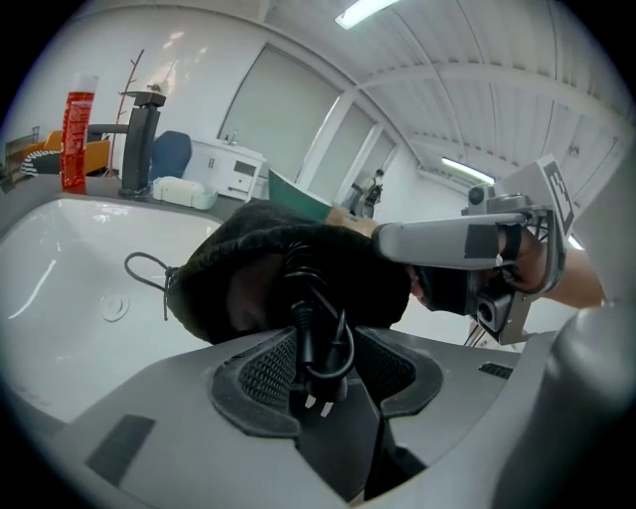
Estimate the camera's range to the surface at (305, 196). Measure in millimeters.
Roughly 2283 millimeters from the viewpoint.
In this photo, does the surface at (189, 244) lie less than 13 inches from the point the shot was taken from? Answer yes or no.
yes
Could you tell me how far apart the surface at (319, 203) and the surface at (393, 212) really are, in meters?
Roughly 2.83 meters.
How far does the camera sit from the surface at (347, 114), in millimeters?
Maybe 2349 millimeters.
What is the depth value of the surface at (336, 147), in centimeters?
Roughly 271 centimeters.
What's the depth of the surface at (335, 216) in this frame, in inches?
About 108 inches from the camera.
